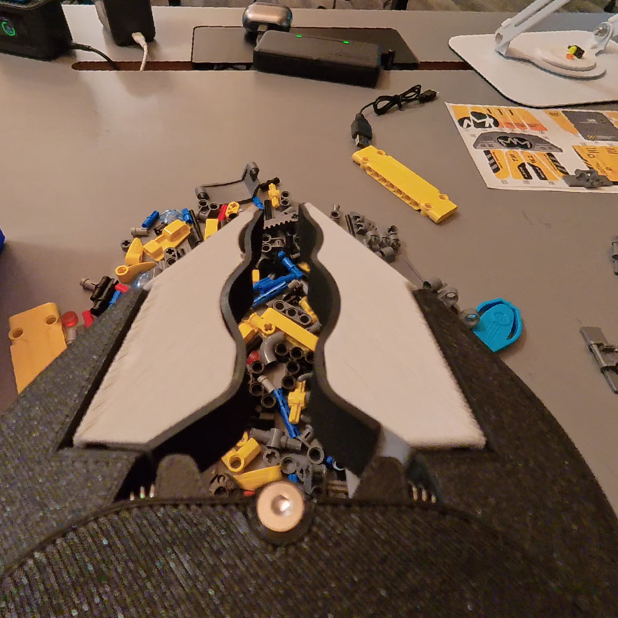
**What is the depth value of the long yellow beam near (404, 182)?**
294 millimetres

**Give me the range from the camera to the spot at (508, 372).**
80 millimetres

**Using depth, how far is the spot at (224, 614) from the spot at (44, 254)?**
254 millimetres

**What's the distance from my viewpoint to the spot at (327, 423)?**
78 millimetres

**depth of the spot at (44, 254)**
236 millimetres

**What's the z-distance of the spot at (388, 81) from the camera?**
392 millimetres

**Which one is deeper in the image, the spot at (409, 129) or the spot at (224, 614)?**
the spot at (409, 129)

